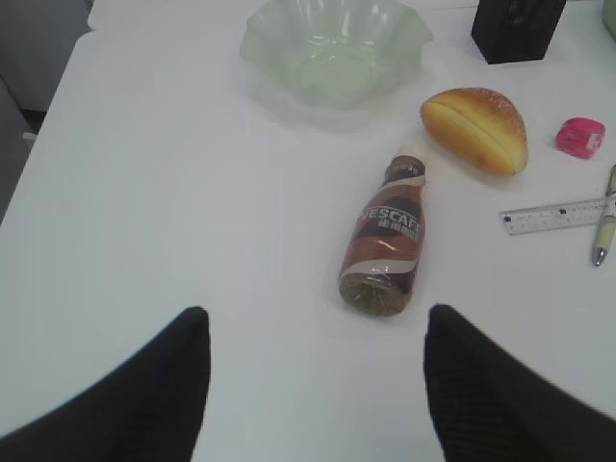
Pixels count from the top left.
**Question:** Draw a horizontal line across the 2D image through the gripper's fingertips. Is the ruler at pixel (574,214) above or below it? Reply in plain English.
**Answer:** In the 2D image, the ruler at pixel (574,214) is above the gripper's fingertips.

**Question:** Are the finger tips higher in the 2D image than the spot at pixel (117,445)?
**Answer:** Yes.

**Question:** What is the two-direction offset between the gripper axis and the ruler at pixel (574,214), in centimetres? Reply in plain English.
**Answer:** The sideways and vertical offset from the gripper's axis to the ruler at pixel (574,214) is 24.2 centimetres to the right and 8.5 centimetres down.

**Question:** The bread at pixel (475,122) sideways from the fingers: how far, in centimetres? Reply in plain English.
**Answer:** Lining my fingers up with the bread at pixel (475,122) takes a sideways move of 15.3 centimetres to the right.

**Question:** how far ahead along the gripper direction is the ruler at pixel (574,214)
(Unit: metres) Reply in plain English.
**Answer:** Along where the gripper points, the separation between its tips and the ruler at pixel (574,214) is 0.314 metres.

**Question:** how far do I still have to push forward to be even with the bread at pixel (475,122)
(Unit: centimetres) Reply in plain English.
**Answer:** Only counting the approach direction, the bread at pixel (475,122) is forward of the fingertip plane by 35.1 centimetres.

